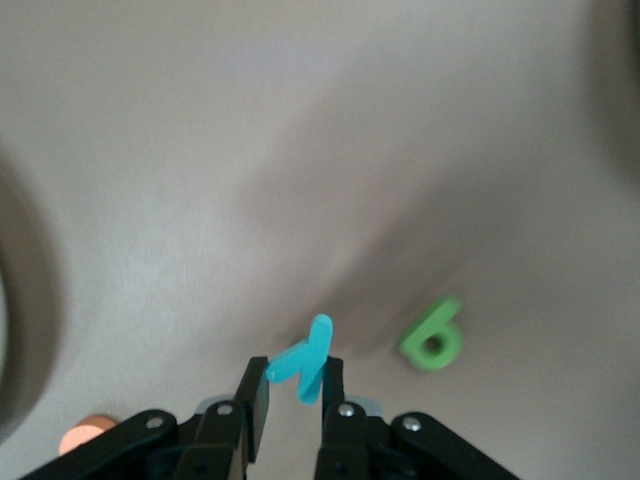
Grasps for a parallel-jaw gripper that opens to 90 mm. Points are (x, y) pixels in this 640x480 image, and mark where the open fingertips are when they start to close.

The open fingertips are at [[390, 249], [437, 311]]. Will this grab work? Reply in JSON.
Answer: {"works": false, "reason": "finger_hits_object"}

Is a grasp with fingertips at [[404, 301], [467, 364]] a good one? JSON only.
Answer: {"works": true}

